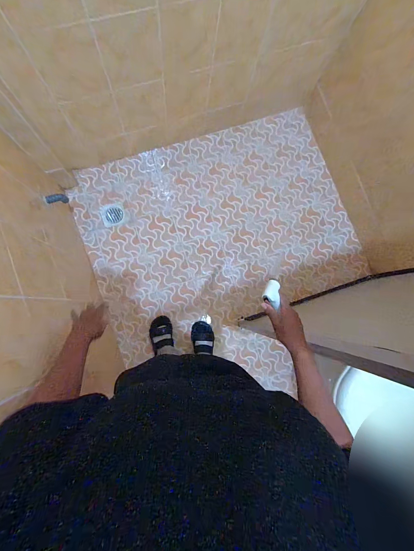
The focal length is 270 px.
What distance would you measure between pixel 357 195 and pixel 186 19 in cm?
108.2

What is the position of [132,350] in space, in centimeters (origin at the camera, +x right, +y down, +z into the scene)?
(-34.4, 34.8, 122.8)

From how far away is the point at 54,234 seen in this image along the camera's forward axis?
954 mm

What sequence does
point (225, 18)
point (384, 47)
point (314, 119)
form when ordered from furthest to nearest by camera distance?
point (314, 119)
point (384, 47)
point (225, 18)

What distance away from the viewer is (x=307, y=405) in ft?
1.556

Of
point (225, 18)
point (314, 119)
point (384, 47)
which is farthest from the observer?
point (314, 119)

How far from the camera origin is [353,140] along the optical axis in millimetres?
1315

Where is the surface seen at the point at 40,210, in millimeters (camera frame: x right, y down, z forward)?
(-580, -226, 932)

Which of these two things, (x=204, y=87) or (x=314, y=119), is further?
(x=314, y=119)

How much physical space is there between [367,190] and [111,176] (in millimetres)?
1285

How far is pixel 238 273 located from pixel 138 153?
80.3 centimetres

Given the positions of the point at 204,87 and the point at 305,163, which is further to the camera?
the point at 305,163

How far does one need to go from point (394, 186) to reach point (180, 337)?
119.7cm

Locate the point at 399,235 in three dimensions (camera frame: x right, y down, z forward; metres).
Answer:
(0.877, -0.182, 1.217)

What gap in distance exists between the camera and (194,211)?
137.9 centimetres

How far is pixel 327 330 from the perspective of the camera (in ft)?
3.451

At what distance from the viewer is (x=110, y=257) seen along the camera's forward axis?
1.297 meters

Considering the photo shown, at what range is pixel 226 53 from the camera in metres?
1.011

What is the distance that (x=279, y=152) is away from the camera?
57.52 inches

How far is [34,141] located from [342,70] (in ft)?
4.425

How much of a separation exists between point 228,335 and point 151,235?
63.3 centimetres

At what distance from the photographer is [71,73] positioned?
890 mm

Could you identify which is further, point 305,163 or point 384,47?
point 305,163
